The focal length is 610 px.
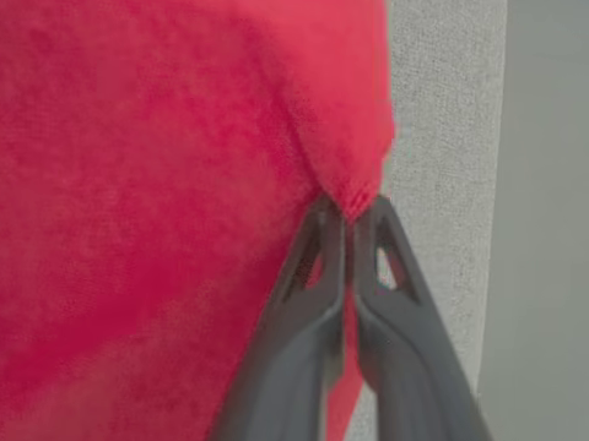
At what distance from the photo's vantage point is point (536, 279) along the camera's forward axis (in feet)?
2.65

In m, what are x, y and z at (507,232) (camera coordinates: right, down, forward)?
(0.280, 0.017, 0.775)

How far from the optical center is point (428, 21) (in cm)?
30.0

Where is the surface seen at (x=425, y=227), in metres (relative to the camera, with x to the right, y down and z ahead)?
(0.067, 0.004, 0.306)

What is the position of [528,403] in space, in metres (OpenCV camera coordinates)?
(0.316, 0.249, 0.817)

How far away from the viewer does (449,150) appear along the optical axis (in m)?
0.32

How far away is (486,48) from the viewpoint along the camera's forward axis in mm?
329

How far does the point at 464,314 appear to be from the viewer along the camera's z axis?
32.9 cm

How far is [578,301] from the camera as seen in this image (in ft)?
2.78

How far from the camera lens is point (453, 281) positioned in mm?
323

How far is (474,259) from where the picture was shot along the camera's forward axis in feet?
1.09

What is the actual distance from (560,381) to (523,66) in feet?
1.46

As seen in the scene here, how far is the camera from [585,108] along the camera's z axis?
0.83 m
